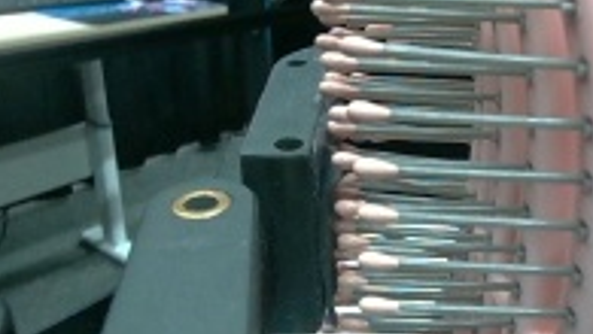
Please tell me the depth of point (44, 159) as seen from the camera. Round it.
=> approximately 1.8 m
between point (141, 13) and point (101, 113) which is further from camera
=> point (101, 113)
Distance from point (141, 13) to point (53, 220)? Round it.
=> approximately 1.0 m
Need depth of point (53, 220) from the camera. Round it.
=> approximately 2.2 m
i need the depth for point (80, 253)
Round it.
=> approximately 2.0 m
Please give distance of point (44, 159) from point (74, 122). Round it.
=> approximately 0.3 m
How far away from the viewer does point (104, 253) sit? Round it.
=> approximately 2.0 m
